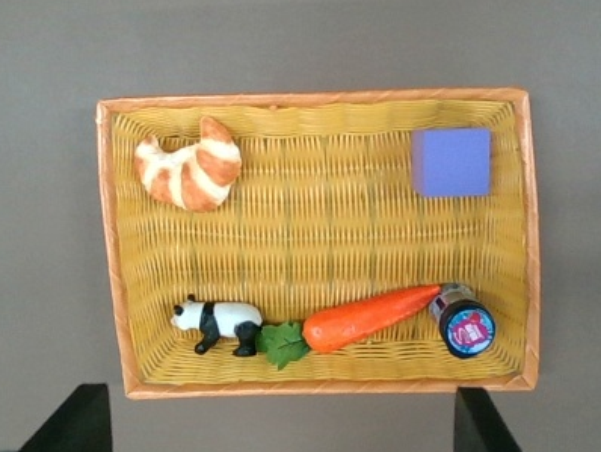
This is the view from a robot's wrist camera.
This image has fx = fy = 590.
If you were aiming the camera, would you swing it right or left to put the croissant-like pastry dead centre?
left
If this photo were rotated 90 degrees clockwise, would the croissant-like pastry end up nearer the top or bottom?
top
